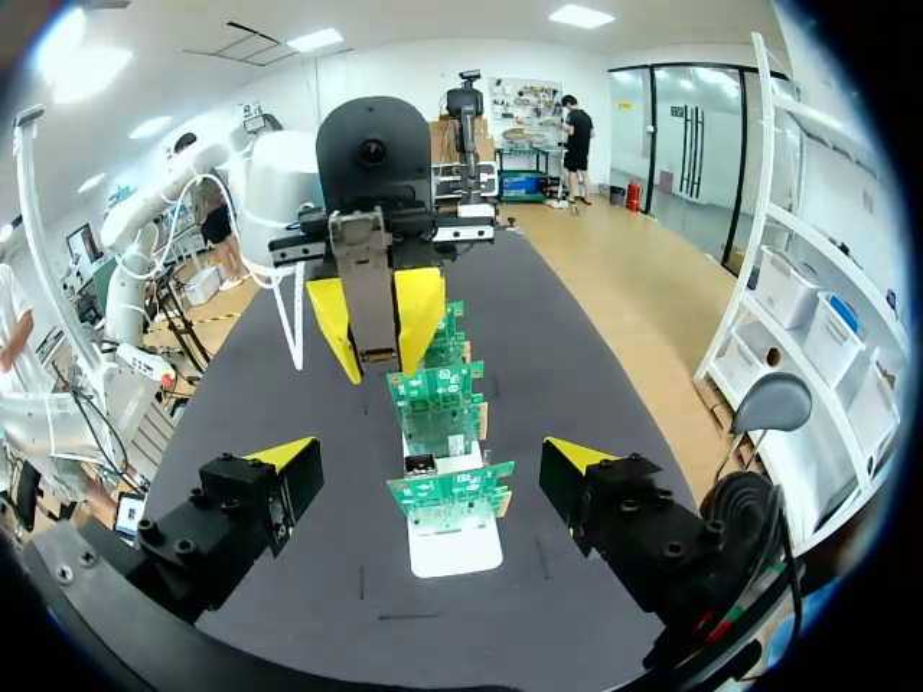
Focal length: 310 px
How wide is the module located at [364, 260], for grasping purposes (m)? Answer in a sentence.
The module located at [364, 260] is roughly 0.014 m across.
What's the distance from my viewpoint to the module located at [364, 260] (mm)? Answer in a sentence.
The module located at [364, 260] is at a depth of 80 mm.
